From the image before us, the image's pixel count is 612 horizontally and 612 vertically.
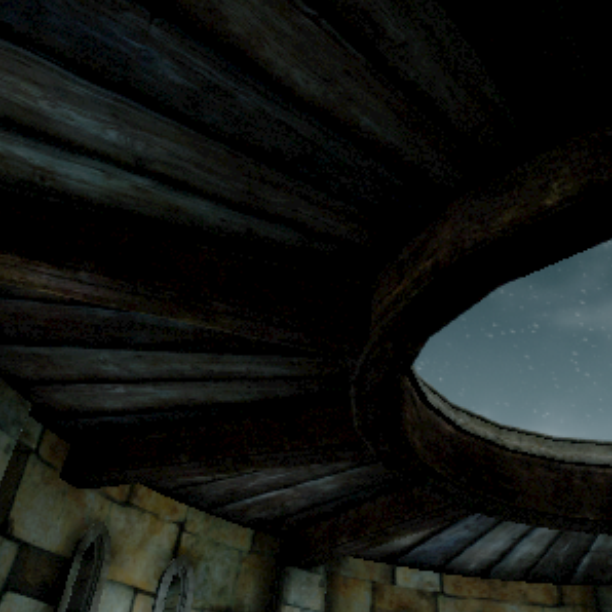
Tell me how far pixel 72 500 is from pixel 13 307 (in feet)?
6.84

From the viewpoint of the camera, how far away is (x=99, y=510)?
5.39 meters

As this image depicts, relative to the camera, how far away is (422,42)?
85.2 inches

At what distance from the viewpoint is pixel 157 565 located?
18.6 feet

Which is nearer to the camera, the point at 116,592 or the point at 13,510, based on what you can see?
the point at 13,510

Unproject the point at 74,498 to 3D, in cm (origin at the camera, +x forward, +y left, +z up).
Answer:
(519, 179, -151)

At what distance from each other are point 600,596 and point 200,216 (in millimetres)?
6218

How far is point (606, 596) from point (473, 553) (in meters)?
1.64

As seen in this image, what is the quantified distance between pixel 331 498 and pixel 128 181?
11.9ft

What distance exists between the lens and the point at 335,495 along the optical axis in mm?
5525

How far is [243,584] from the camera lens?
619 centimetres

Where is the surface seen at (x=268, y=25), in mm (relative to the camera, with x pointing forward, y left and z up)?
(2189, 119, 919)

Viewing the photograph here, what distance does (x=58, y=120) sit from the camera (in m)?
2.62

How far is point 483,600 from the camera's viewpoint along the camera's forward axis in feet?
22.7

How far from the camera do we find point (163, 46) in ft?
7.55

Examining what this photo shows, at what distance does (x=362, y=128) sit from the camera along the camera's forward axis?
2469mm

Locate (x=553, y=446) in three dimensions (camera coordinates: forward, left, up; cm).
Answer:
(495, -191, -109)

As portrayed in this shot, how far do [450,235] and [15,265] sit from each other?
1883 millimetres

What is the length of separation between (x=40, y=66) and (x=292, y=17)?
3.14 feet
